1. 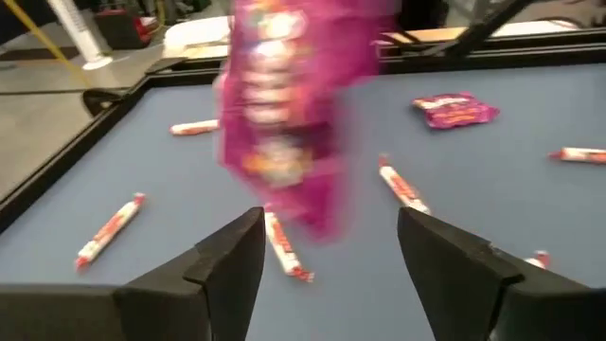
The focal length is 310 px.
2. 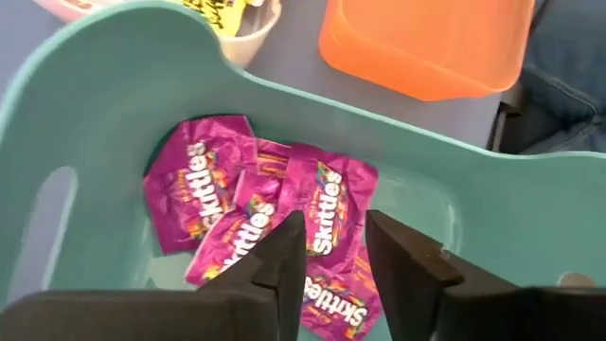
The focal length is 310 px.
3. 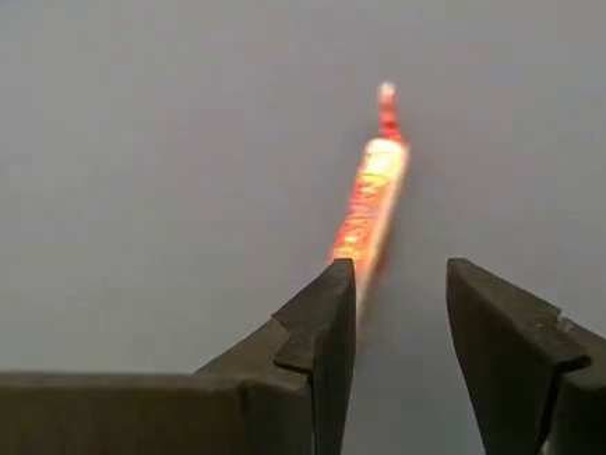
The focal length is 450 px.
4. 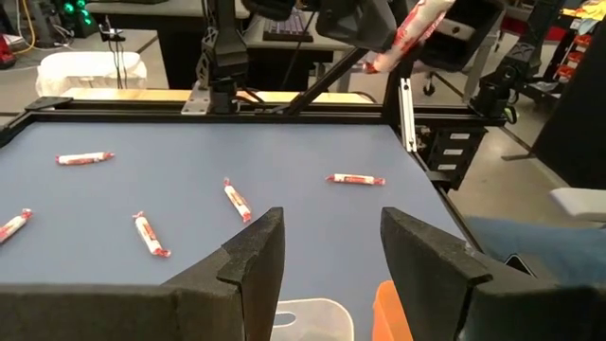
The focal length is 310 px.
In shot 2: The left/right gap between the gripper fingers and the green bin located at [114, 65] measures 8 centimeters left.
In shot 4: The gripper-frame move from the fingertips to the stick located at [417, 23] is 5 centimeters right, 7 centimeters up and 7 centimeters forward.
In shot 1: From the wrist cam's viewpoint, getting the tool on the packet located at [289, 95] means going up.
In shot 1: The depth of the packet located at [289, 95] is 10 centimeters.
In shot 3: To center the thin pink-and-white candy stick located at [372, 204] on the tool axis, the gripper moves 1 centimeter left and 1 centimeter up.
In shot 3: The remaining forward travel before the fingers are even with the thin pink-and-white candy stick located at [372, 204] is 3 centimeters.
